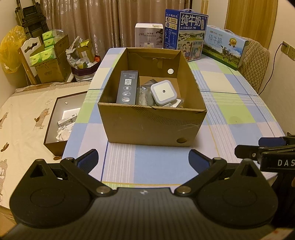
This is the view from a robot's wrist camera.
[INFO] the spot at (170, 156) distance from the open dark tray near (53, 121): 0.64 m
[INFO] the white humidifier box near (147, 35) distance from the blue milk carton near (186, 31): 0.18 m
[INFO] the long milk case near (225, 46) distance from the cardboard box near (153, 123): 0.72 m
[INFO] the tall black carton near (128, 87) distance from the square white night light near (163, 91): 0.12 m
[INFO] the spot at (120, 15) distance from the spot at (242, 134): 1.61 m
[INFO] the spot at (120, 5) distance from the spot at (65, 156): 1.59 m
